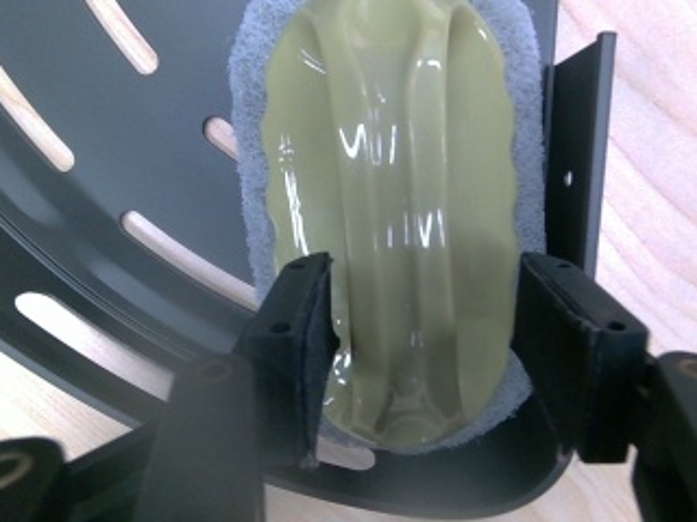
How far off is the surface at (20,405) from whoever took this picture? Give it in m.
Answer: It's 0.174 m away.
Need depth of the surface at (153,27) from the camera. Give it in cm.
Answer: Roughly 14.2 cm.
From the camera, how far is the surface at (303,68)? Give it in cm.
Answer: 9.6 cm.
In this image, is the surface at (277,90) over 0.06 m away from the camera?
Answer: yes
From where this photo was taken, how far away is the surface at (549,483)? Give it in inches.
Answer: Estimated at 4.7 in.
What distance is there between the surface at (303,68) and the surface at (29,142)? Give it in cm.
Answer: It comes to 10.5 cm.
